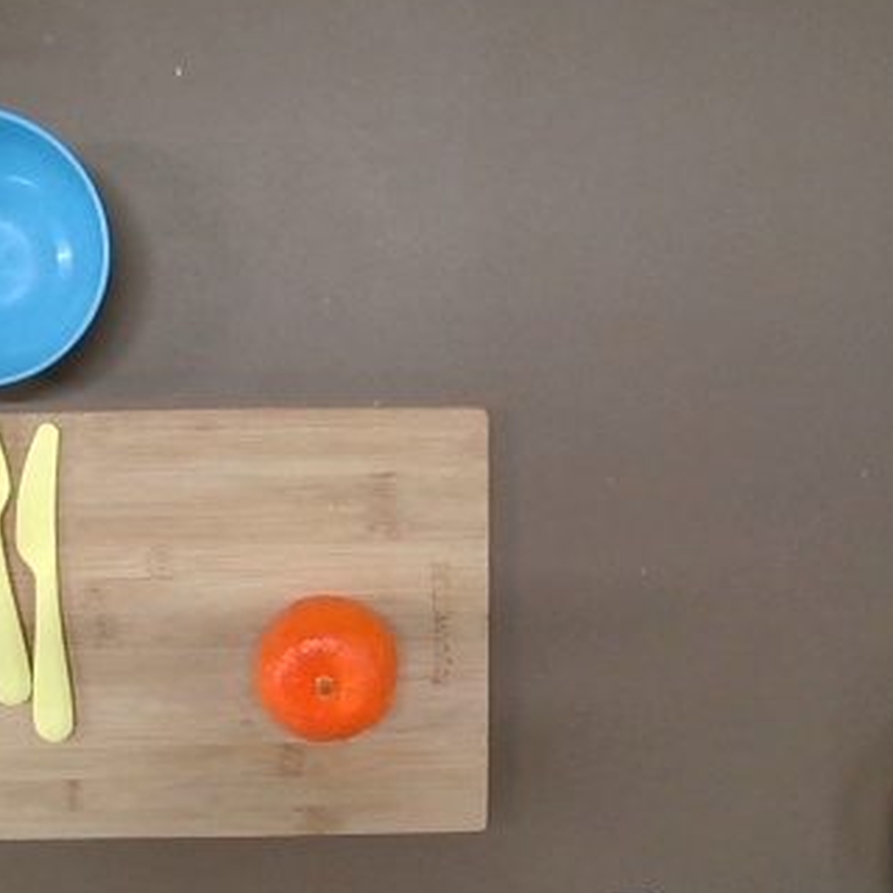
Does the width of the orange at pixel (x=330, y=654) exceed 200 millimeters?
=> No.
What is the distance between the camera and the orange at pixel (x=330, y=654), in millimeters?
=> It's 536 millimeters away.
